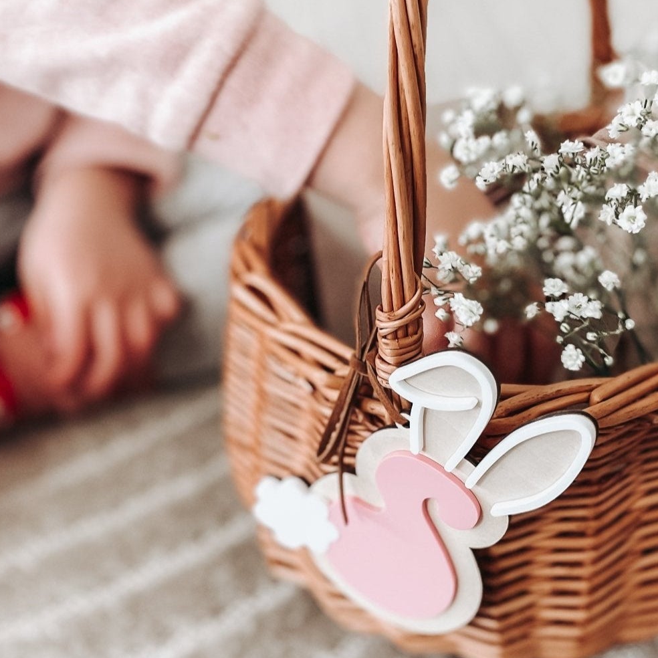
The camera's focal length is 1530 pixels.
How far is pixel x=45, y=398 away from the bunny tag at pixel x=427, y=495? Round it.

10 in

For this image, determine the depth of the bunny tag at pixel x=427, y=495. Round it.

18 in

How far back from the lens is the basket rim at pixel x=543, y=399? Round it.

18 in

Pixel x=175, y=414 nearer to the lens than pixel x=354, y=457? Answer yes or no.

no

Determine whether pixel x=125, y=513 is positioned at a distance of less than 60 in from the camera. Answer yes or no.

yes

